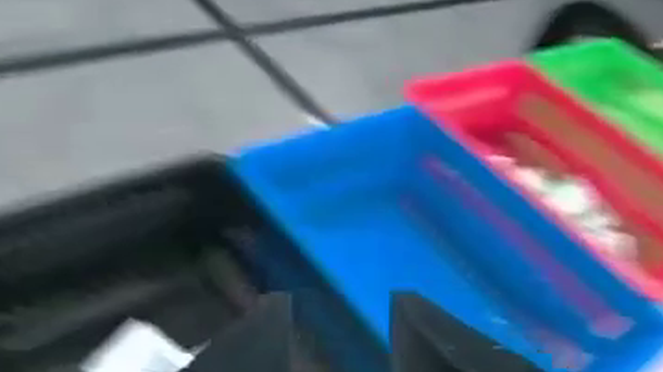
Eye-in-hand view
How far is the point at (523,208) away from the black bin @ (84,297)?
19.1 cm.
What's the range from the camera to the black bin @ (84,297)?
23.0 cm.
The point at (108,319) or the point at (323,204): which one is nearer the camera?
The point at (108,319).
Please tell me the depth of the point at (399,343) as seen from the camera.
9.9 cm.
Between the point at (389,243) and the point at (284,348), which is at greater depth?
The point at (389,243).
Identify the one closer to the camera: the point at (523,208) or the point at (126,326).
The point at (126,326).
